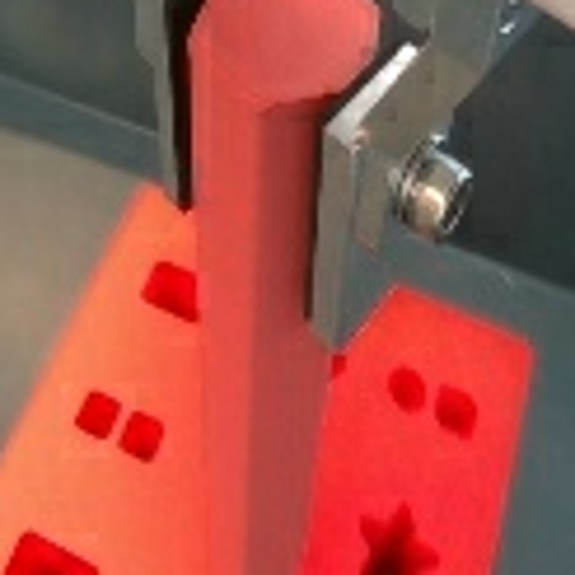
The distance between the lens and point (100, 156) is 0.51 metres.
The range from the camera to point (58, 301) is 0.45 metres.
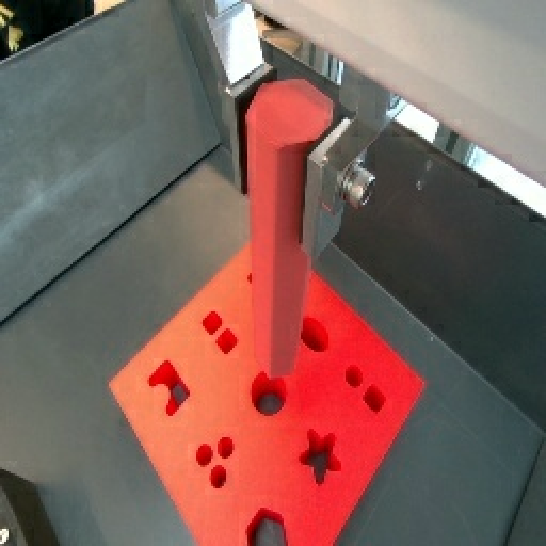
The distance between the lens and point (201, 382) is 0.34 metres.
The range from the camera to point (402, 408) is 0.32 metres.
